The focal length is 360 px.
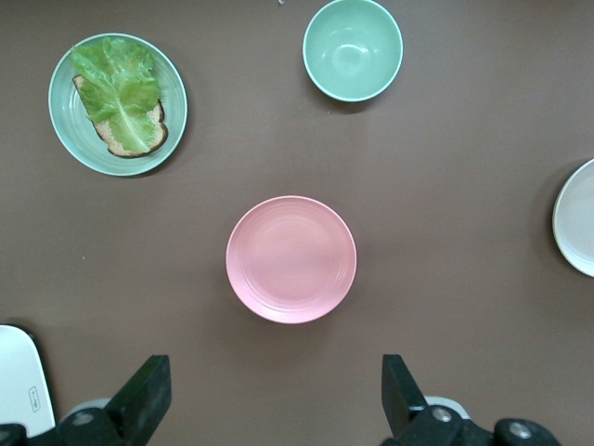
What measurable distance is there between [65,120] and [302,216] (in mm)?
377

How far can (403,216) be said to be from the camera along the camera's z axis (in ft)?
1.836

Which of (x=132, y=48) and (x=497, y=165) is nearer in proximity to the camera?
(x=132, y=48)

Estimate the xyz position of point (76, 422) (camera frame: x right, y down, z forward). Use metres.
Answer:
(-0.064, 0.056, 0.102)

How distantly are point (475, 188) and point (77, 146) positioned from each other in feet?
1.988

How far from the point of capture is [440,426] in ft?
0.324

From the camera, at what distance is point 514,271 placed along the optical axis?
1.876 feet

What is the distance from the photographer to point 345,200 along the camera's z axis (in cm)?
55.7

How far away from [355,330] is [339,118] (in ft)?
1.099

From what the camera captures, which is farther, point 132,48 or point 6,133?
point 6,133

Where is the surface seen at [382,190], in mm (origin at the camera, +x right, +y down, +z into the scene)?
(128, -57, 554)

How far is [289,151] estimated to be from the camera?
54.6cm

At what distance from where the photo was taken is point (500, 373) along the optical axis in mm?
594

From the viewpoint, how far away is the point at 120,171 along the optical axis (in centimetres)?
53.6

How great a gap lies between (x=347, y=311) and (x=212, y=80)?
0.413 meters

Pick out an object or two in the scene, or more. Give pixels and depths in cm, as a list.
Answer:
- pink plate (290, 260): 56.7 cm

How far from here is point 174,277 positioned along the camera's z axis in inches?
22.47
